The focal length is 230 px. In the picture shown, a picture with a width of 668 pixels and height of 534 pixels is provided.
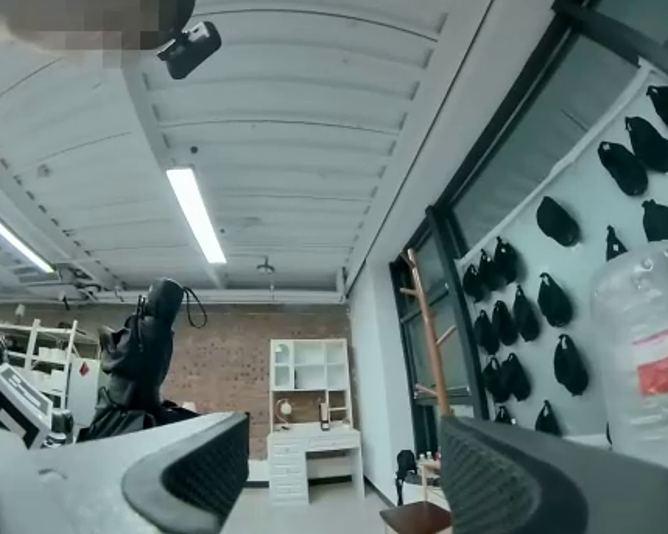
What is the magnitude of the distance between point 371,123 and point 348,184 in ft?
1.997

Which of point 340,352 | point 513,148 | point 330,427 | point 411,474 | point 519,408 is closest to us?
point 519,408

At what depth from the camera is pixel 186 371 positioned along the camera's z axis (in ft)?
9.136

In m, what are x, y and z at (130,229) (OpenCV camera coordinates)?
(-2.364, -0.507, 2.269)

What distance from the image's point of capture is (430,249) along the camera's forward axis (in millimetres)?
2217

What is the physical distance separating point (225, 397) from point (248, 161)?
2.861 metres

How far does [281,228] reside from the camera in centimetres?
259.9

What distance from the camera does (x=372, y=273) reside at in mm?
2697

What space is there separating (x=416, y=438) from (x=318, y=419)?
1.362m

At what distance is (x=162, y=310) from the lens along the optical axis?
23.9 centimetres

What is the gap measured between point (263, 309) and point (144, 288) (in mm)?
2266

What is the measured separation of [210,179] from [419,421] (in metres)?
2.947

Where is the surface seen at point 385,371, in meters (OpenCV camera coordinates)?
(0.507, 1.015, 2.124)

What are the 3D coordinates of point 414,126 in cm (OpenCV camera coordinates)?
(56.4, -100.9, 153.7)

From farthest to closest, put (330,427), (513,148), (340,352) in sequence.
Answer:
(340,352) > (330,427) > (513,148)

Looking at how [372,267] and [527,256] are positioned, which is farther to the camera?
[372,267]

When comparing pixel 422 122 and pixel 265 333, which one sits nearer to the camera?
pixel 422 122

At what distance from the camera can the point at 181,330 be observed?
10.053ft

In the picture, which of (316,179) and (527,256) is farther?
(316,179)

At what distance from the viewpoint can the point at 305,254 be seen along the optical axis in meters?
3.072

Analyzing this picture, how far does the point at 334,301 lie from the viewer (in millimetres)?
3475

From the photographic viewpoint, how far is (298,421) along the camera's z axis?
259.8 centimetres

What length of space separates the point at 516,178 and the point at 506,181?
0.081 metres
